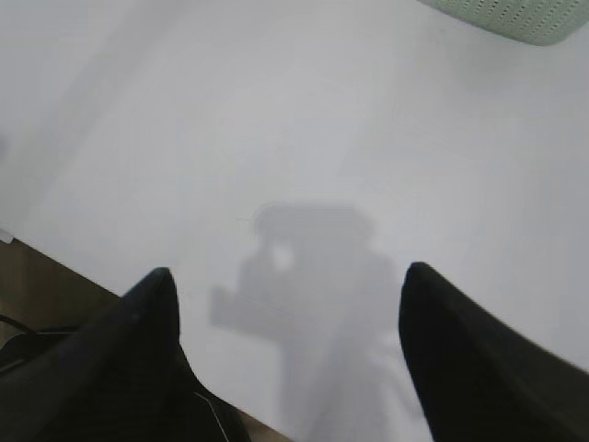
In this image, the depth of the surface at (571, 20) is roughly 0.37 metres.
In this image, the depth of the surface at (212, 300) is roughly 0.32 metres.
In this image, the depth of the surface at (57, 50) is roughly 0.40 metres.
In this image, the depth of the surface at (563, 27) is roughly 0.38 metres.
In this image, the depth of the surface at (453, 211) is roughly 0.35 metres.
